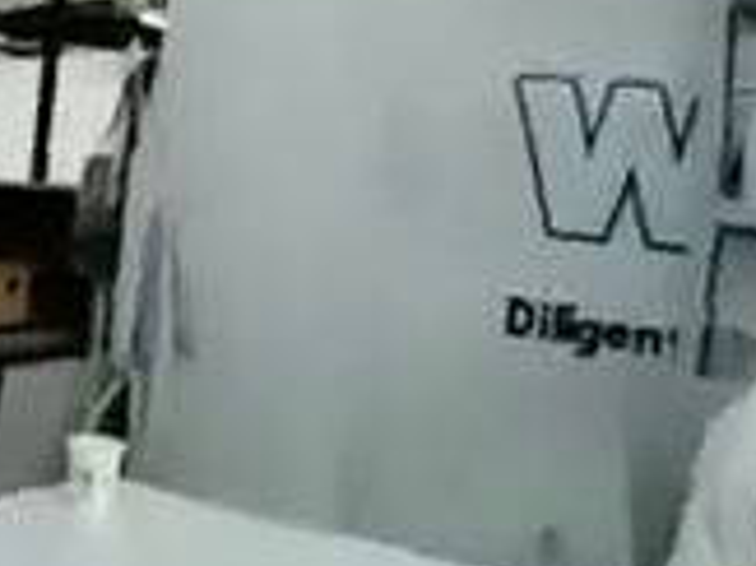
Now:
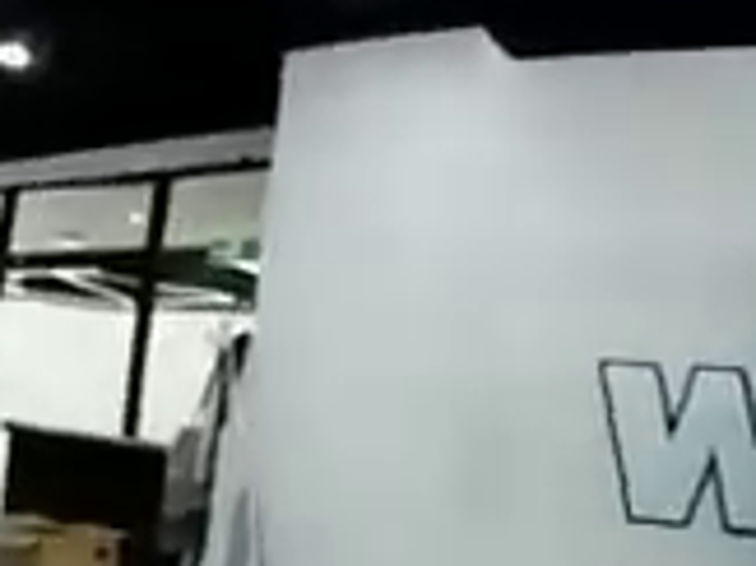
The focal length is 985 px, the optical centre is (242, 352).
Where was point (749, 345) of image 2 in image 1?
[669, 64]
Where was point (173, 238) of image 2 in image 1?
out of view
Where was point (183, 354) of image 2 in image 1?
[90, 93]
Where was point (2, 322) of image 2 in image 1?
out of view
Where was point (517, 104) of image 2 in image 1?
out of view
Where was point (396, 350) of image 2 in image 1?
[308, 67]
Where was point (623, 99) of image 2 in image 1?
out of view
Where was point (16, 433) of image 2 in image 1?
out of view
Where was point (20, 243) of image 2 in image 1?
out of view
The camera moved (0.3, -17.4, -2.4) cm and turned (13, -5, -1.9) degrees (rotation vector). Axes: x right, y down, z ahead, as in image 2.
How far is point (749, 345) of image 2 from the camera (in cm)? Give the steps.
Match in image 1: (669, 64)
Lens distortion: too large to triangulate
Depth ≈ 250.3 cm
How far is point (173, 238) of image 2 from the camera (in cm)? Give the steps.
Match in image 1: out of view, so can't triangulate
Depth ≈ 435.6 cm
